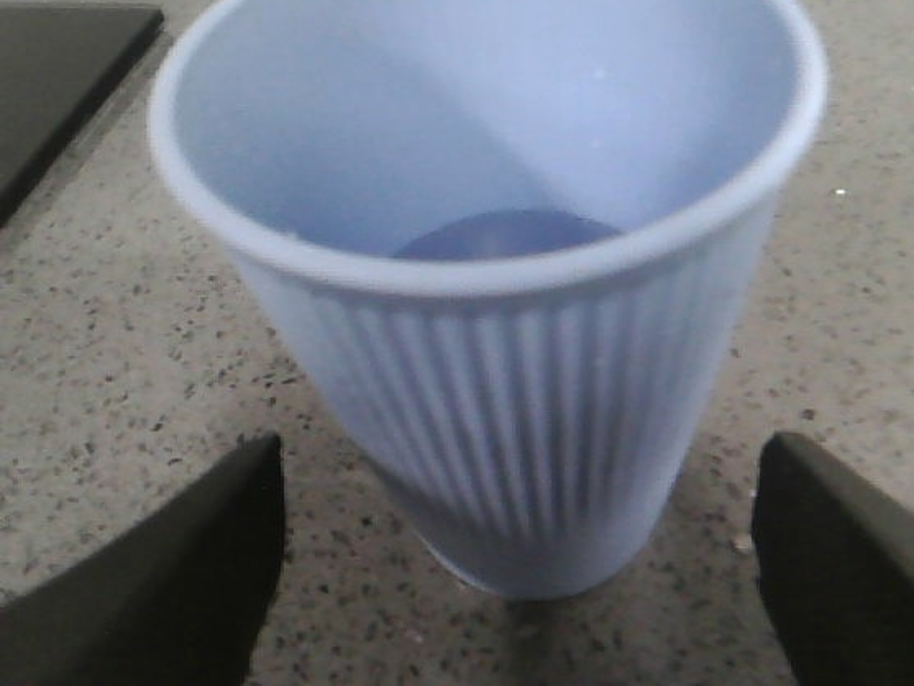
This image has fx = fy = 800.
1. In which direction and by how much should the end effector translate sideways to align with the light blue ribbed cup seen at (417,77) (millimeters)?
20 mm to the left
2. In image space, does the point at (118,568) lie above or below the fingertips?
below
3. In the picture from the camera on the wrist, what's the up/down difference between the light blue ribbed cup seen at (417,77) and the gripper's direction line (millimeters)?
54 mm up
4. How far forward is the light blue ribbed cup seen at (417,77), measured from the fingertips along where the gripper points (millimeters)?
48 mm
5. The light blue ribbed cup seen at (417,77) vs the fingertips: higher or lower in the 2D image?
higher
